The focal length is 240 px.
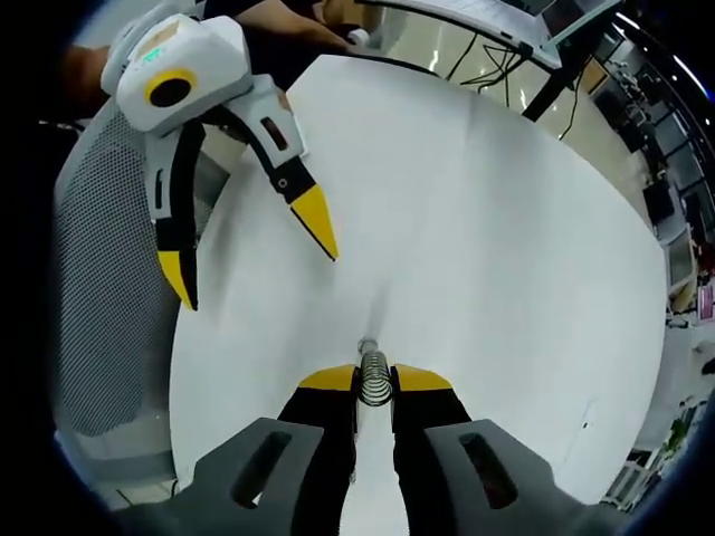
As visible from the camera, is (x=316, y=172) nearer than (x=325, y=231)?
No

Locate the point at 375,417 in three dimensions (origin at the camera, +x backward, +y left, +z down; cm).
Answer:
(-18.2, -0.9, 13.7)

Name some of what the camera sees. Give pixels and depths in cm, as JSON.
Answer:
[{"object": "spring", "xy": [378, 377], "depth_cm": 10.7}]

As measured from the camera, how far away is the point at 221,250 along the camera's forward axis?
0.204m

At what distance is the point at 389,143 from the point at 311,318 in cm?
20.4

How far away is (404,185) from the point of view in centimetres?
23.2

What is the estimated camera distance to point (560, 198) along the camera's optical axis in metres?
0.254

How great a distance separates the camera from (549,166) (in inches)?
10.44

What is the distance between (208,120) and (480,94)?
1.293 feet

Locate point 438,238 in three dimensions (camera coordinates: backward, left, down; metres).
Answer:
(-0.222, -0.070, -0.026)

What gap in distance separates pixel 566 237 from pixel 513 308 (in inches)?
6.01

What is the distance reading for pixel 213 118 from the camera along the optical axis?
0.367ft

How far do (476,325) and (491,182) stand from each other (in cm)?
16.7

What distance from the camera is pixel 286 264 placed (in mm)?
206

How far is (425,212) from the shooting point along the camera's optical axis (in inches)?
8.93

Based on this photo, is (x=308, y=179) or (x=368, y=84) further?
(x=368, y=84)

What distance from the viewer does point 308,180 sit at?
0.132 meters

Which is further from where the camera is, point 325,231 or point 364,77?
point 364,77
